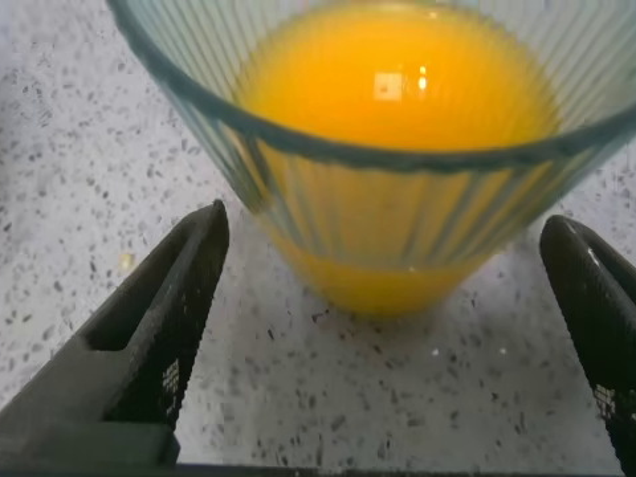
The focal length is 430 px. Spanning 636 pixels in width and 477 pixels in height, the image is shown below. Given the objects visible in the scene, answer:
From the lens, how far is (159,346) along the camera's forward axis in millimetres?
87

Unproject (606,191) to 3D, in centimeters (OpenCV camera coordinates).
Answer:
(10.9, -1.8, 15.5)

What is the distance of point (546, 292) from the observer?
14.3cm

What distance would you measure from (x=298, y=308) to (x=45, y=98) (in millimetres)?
146

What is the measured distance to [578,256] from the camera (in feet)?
0.324

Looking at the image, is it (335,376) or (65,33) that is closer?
(335,376)

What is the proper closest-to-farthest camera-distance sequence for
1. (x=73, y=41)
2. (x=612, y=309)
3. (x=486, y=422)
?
(x=612, y=309) < (x=486, y=422) < (x=73, y=41)

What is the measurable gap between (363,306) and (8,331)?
0.122 meters

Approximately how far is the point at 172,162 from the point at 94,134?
0.123 feet

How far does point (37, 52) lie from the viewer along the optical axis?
20.4cm

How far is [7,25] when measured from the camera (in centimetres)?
21.2

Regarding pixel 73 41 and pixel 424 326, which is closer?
pixel 424 326

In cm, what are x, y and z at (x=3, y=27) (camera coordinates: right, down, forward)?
(-14.7, -9.9, 21.2)

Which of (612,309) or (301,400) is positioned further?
(301,400)

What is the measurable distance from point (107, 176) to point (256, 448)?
0.117 meters

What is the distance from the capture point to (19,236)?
0.168 metres

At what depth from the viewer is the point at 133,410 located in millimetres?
77

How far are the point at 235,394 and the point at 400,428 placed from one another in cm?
5.3

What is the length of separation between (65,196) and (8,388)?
71 mm

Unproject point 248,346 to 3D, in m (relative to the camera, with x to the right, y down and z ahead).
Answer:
(-0.023, 0.036, 0.144)

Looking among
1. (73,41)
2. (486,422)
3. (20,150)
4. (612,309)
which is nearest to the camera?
(612,309)

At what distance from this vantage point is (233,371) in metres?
0.142

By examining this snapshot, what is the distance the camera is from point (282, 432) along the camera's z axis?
133 millimetres
